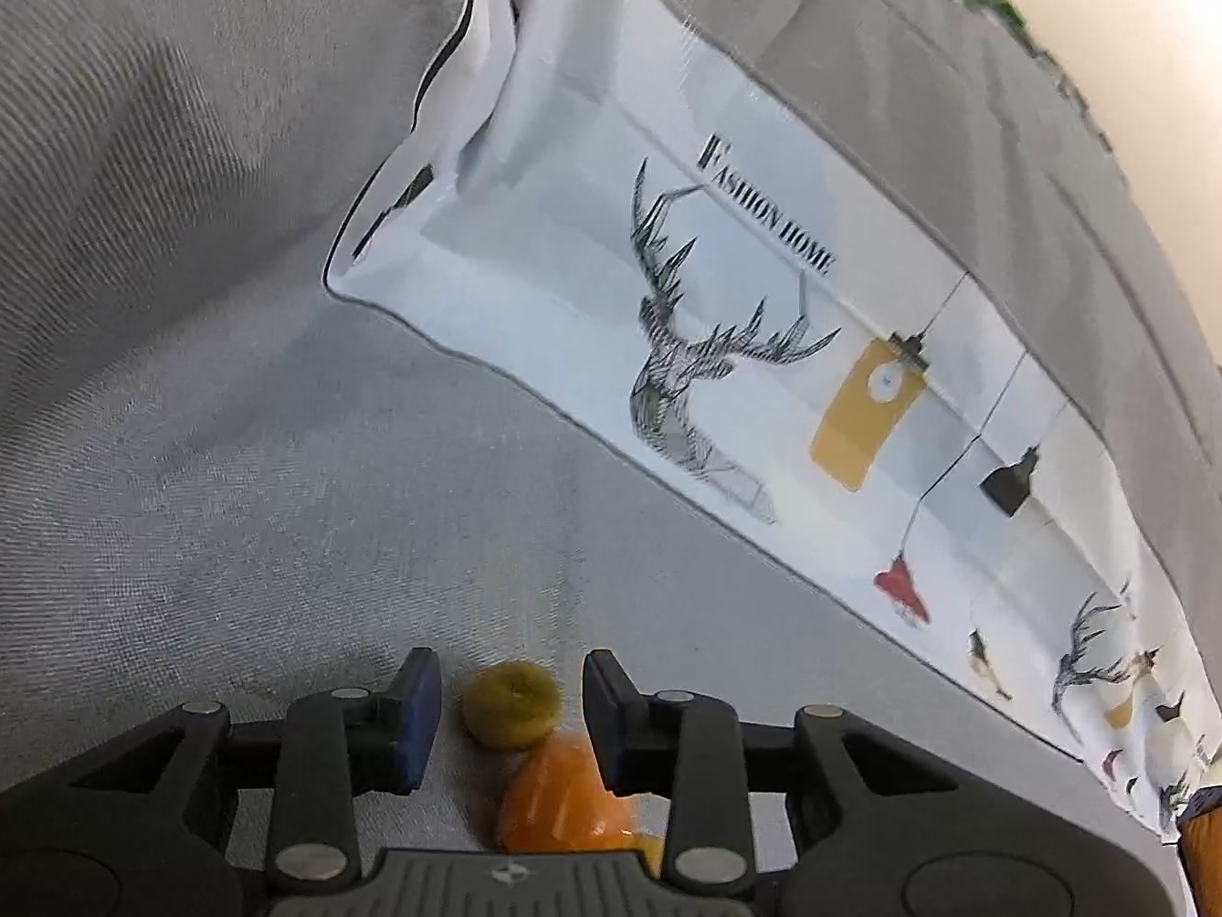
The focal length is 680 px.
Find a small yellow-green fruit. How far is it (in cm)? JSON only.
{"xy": [510, 703], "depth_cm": 17.6}
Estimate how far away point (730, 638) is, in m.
0.300
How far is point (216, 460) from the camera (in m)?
0.194
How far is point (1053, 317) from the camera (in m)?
0.421
